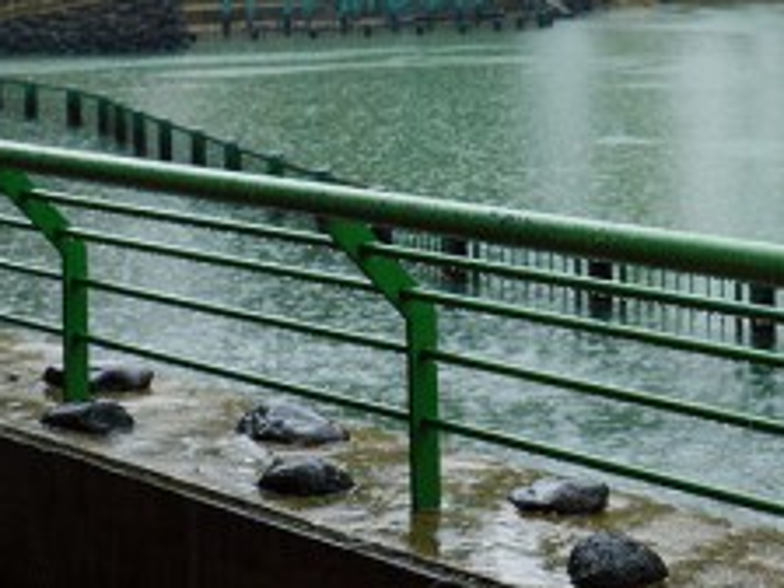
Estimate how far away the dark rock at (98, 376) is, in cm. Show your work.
Endpoints: (41, 378), (155, 378)
True size ~ 29.7 cm
Size in pixels = 155 - 41 = 114 px
Focal length ~ 2050 px
Depth = focal length * true size / size in pixels = 2050 * 29.7 / 114 = 534.1 cm
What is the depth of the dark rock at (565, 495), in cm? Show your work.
Endpoints: (508, 496), (610, 497)
True size ~ 20.6 cm
Size in pixels = sqrt((610 - 508)**2 + (497 - 496)**2) = 102 px
Depth = focal length * true size / size in pixels = 2050 * 20.6 / 102 = 414.0 cm
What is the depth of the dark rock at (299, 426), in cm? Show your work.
Endpoints: (238, 418), (349, 434)
True size ~ 26.1 cm
Size in pixels = sqrt((349 - 238)**2 + (434 - 418)**2) = 112 px
Depth = focal length * true size / size in pixels = 2050 * 26.1 / 112 = 477.7 cm
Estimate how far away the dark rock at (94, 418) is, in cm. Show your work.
Endpoints: (40, 417), (134, 418)
True size ~ 22.5 cm
Size in pixels = sqrt((134 - 40)**2 + (418 - 417)**2) = 94 px
Depth = focal length * true size / size in pixels = 2050 * 22.5 / 94 = 490.7 cm
